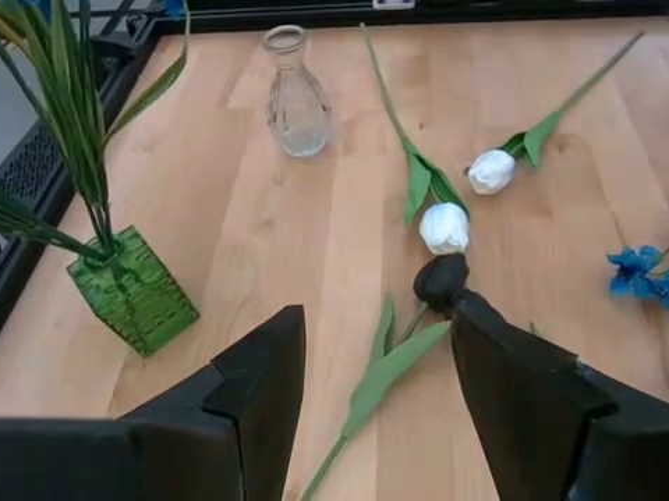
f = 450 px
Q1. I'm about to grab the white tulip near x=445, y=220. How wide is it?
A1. 1.4 inches

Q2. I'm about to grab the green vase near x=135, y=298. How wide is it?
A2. 2.0 inches

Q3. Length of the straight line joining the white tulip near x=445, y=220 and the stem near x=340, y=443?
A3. 7.0 inches

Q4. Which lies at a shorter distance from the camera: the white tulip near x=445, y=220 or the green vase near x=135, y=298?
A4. the green vase

